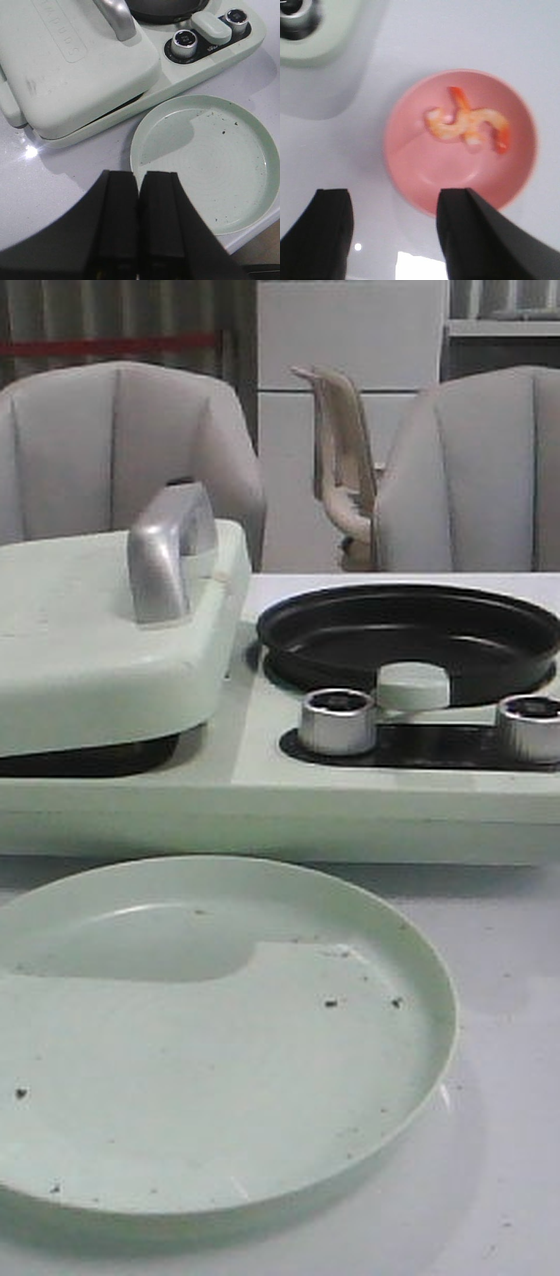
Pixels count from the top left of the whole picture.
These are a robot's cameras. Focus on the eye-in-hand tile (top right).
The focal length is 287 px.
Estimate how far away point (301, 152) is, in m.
0.307
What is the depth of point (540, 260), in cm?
6.8
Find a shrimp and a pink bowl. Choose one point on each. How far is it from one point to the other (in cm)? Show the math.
Shrimp: pixel (468, 123), depth ≈ 29.5 cm
Pink bowl: pixel (404, 174), depth ≈ 27.3 cm
Difference across the image ≈ 8.3 cm
Depth difference = 29.5 - 27.3 = 2.2 cm
Distance = √(difference across the image² + depth difference²) = √(8.3² + 2.2²) = 8.6 cm
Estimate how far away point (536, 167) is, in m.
0.311
